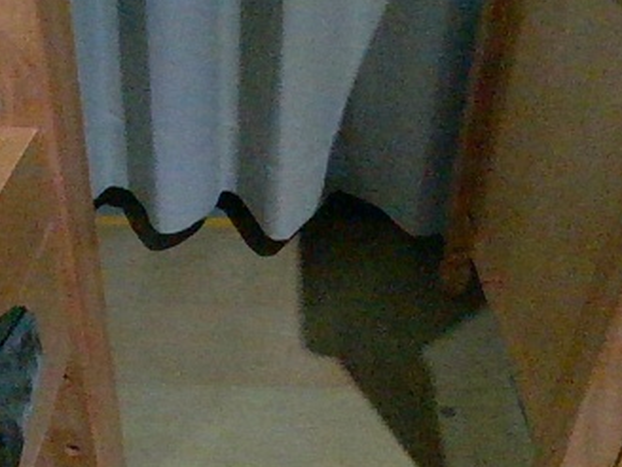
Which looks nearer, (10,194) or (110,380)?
(10,194)

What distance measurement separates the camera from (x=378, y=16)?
810 mm

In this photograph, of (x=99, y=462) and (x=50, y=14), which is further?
(x=99, y=462)

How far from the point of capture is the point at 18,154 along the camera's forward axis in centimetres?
37.1

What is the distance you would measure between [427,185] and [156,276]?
349 millimetres

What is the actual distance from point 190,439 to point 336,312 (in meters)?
0.25

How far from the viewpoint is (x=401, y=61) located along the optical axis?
836mm

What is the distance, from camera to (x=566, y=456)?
0.52 m

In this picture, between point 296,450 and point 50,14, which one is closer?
point 50,14

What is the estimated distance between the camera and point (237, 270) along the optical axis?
96.1cm

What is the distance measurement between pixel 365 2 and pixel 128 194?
43.1 centimetres

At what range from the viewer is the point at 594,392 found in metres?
0.48

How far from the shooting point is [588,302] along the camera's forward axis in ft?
1.58

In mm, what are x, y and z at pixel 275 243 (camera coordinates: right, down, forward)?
(-48, 13, 1014)

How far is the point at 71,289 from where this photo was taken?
1.497 feet

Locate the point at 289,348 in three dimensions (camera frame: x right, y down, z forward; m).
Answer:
(-0.025, 0.125, 0.846)

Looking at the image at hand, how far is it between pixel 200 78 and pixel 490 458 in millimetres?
486
